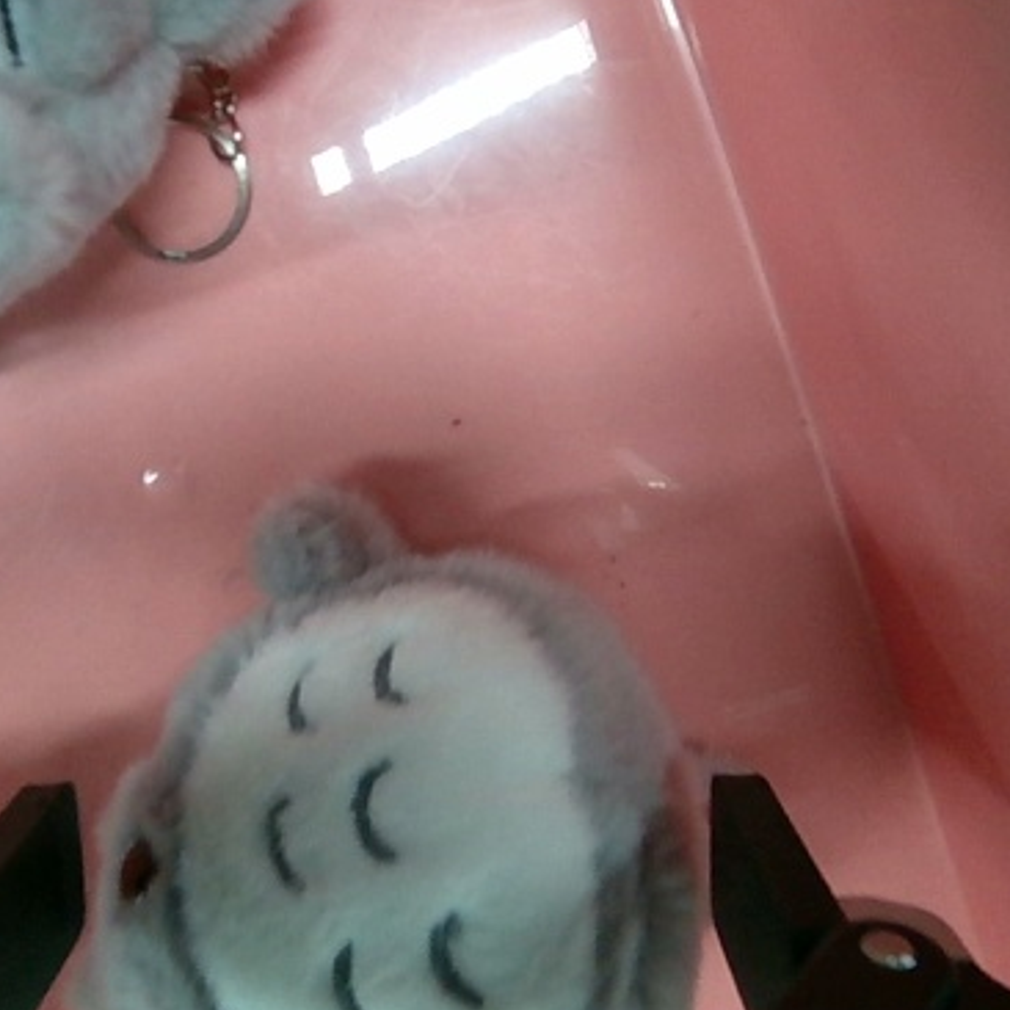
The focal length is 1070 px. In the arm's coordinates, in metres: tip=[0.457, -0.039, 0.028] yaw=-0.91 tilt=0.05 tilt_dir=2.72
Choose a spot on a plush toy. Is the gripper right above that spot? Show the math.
Plush toy: pixel (401, 840)
Going straight down, the gripper lands at: (396, 798)
Gap right in the picture: about 0.004 m
Gap up in the picture: about 0.010 m, ignoring height (the point only appears below the landing spot because of the viewpoint)
Picture right, in the arm's axes = (cos(yaw), sin(yaw)) = (cos(-0.91), sin(-0.91)) = (0.614, -0.790)
Picture up, in the arm's axes = (-sin(yaw), cos(yaw)) = (0.790, 0.614)
Move = gap right * picture right + gap up * picture up = 0.004 * (0.614, -0.790) + 0.010 * (0.790, 0.614) = (0.010, 0.003) m
New position = tip + move = (0.457, -0.039) + (0.010, 0.003) = (0.467, -0.036) m
Distance to move = sqrt(0.010^2 + 0.003^2) = 0.010 m
Lined up (within 0.02 m)? 0.010 < 0.02, so yes
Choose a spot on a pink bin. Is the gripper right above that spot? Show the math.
Pink bin: pixel (716, 252)
Going straight down, the gripper lands at: (396, 798)
Gap right in the picture: about 0.052 m
Gap up in the picture: about 0.084 m
Picture right, in the arm's axes = (cos(yaw), sin(yaw)) = (cos(-0.91), sin(-0.91)) = (0.614, -0.790)
Picture up, in the arm's axes = (-sin(yaw), cos(yaw)) = (0.790, 0.614)
Move = gap right * picture right + gap up * picture up = 0.052 * (0.614, -0.790) + 0.084 * (0.790, 0.614) = (0.098, 0.010) m
New position = tip + move = (0.457, -0.039) + (0.098, 0.010) = (0.555, -0.029) m
Distance to move = sqrt(0.098^2 + 0.010^2) = 0.099 m
Lined up (within 0.02 m)? 0.099 >= 0.02, so no
